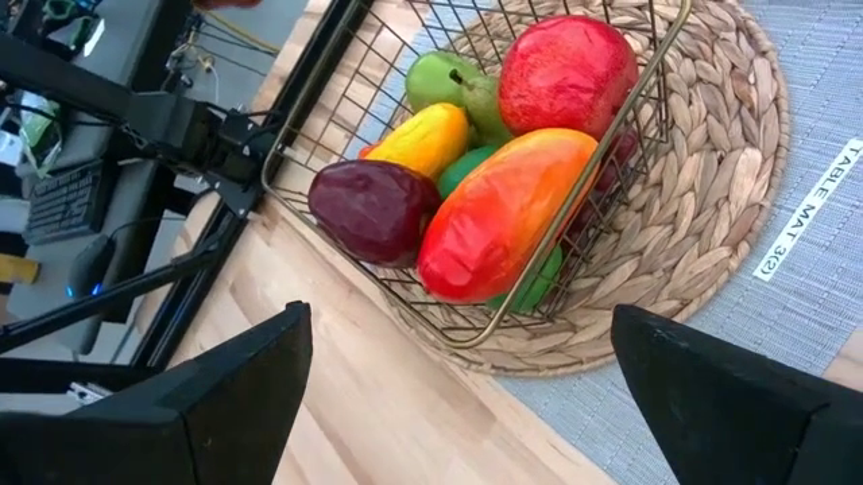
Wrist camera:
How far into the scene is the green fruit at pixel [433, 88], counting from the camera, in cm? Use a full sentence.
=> The distance between the lens and the green fruit at pixel [433, 88] is 37cm.
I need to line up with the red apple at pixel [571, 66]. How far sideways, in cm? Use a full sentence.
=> Measured sideways from the fingers, the position of the red apple at pixel [571, 66] is 7cm right.
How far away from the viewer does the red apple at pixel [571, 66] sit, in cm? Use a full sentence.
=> The depth of the red apple at pixel [571, 66] is 24cm.
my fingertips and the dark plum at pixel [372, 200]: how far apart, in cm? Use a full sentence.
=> The distance separating the dark plum at pixel [372, 200] from the fingertips is 17cm.
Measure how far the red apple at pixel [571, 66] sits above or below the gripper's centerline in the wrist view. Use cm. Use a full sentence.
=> In the tool frame, the red apple at pixel [571, 66]'s up/down displacement from the approach line is 6cm up.
